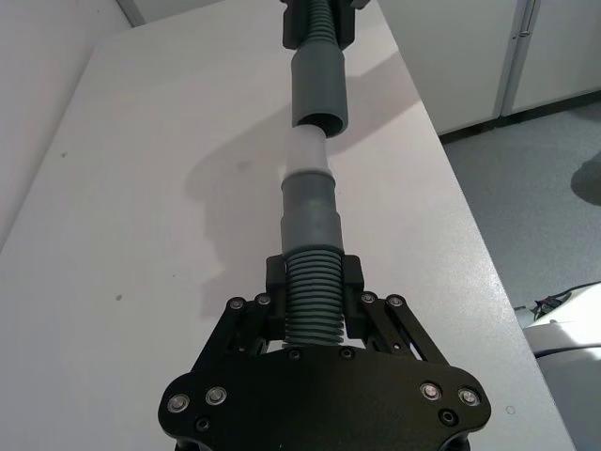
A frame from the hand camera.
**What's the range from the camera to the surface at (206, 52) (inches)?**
24.5

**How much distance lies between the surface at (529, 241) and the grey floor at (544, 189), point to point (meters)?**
0.216

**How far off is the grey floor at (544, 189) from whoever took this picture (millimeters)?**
1122

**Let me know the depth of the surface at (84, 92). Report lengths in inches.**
24.9

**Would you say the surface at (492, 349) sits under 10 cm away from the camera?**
No

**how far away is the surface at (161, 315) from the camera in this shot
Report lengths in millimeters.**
323

